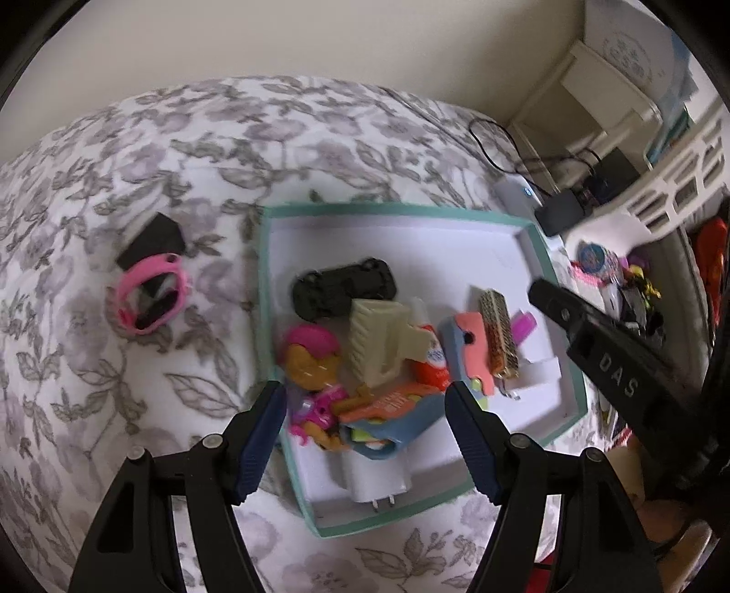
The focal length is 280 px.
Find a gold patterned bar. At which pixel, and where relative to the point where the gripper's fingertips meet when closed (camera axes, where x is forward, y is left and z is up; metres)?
(500, 338), offset (0.081, -0.113, 0.014)

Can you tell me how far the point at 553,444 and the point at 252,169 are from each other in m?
0.425

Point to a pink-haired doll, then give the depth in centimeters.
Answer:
(310, 356), 15.8 centimeters

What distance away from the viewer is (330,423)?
0.530ft

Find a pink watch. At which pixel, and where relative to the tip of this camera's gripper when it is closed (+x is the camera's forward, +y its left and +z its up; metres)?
(153, 297), offset (0.042, 0.163, 0.047)

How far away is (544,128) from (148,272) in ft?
2.499

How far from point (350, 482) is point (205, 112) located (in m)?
0.414

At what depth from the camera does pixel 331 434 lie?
162 millimetres

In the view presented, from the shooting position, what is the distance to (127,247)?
142mm

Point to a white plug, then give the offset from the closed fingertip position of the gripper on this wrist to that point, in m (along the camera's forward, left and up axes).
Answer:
(374,479), offset (0.025, -0.007, -0.071)

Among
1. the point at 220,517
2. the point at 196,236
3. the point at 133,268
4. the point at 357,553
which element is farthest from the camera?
the point at 196,236

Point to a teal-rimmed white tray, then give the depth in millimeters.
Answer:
(397, 211), 230 millimeters

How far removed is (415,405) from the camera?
6.47 inches

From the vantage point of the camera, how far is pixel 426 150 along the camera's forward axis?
12.09 inches

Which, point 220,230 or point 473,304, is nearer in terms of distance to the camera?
point 220,230

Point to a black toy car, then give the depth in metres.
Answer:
[342,290], 0.190 metres

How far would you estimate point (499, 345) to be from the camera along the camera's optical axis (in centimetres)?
20.9

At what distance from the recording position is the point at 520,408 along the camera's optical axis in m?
0.231

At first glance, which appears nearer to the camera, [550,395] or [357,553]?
[357,553]

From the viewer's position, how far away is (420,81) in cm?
36.5

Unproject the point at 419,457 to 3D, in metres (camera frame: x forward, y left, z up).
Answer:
(0.193, -0.043, -0.111)

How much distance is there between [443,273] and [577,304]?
0.464 feet

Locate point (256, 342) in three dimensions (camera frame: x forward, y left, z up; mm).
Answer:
(191, 77, -21)
